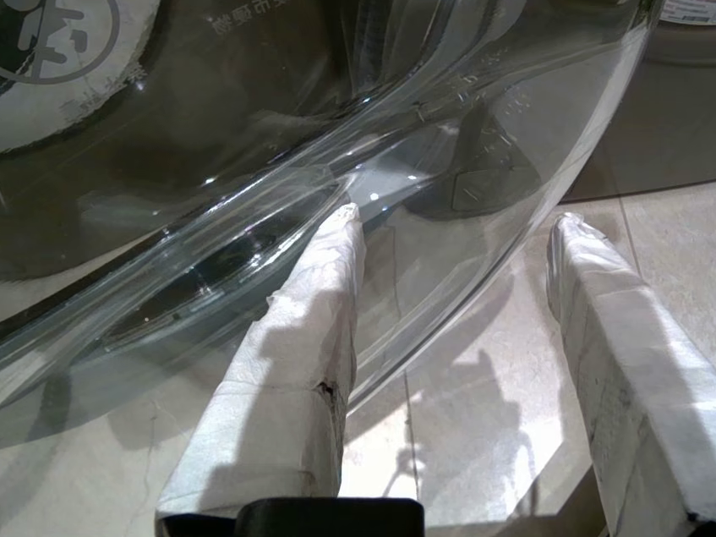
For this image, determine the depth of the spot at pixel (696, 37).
481 mm from the camera.
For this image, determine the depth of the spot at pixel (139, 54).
437 mm from the camera.
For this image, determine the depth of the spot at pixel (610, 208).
755 mm from the camera.
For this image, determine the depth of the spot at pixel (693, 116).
574 mm from the camera.
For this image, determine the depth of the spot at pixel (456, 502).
652 mm from the camera.
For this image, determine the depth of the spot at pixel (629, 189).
731 mm from the camera.
